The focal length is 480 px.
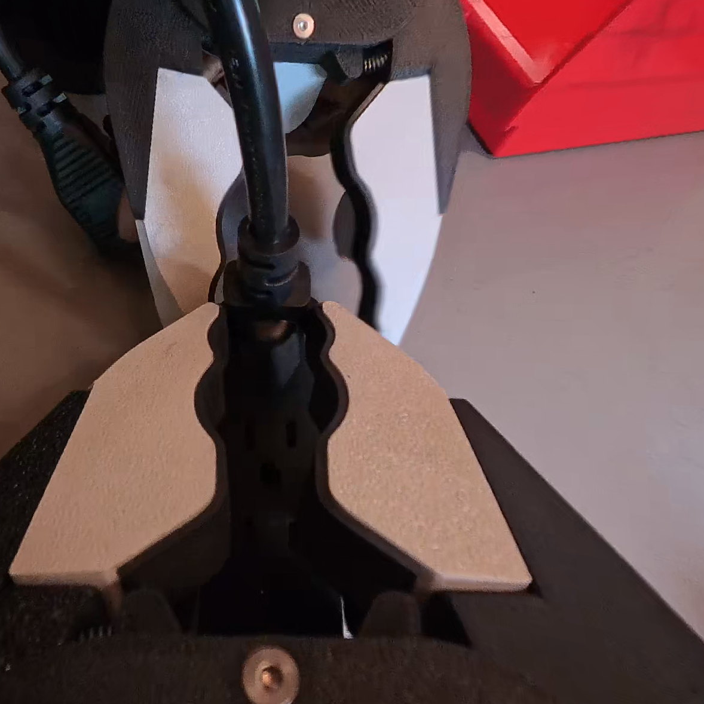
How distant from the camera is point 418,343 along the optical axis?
21.8cm

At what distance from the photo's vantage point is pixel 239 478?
139 millimetres

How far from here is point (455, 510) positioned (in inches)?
2.97

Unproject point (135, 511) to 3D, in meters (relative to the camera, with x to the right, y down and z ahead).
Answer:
(-0.032, 0.024, 0.067)

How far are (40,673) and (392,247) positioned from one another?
0.447ft

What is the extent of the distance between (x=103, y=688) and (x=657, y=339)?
28.4cm

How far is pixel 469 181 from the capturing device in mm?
278

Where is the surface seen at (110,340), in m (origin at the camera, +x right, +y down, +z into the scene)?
(-0.092, -0.004, 0.170)

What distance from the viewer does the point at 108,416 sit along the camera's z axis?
83 mm

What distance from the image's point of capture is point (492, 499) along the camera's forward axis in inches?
3.07

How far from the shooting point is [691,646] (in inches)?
7.65

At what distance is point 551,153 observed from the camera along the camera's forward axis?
1.028 ft

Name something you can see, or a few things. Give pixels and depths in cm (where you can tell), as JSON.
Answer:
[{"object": "narrow black power strip", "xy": [283, 438], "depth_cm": 14.3}, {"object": "black power cord", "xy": [245, 66]}, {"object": "plug", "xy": [268, 264], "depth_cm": 11.2}]
